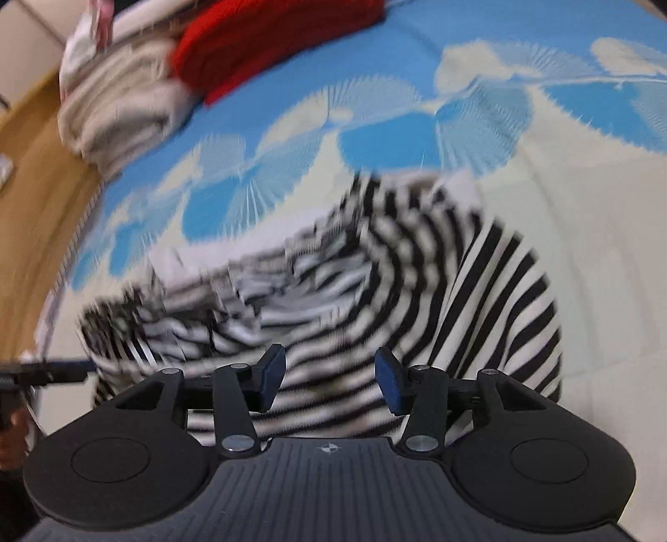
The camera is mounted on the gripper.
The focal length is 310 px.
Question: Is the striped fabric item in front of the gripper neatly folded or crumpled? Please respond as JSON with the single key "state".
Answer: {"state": "crumpled"}

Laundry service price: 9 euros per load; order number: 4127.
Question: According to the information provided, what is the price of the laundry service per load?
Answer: The laundry service costs 9 euros per load.

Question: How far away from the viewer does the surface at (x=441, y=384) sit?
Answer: about 83 mm

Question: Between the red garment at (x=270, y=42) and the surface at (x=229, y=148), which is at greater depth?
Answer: the red garment at (x=270, y=42)

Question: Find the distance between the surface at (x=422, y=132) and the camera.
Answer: about 316 mm

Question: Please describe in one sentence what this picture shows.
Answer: A black gripper is positioned in front of a rumpled black-and-white striped fabric item lying on a patterned cloth, with several folded textiles in the background.

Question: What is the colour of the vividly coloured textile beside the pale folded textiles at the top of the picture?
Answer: The textile is red.

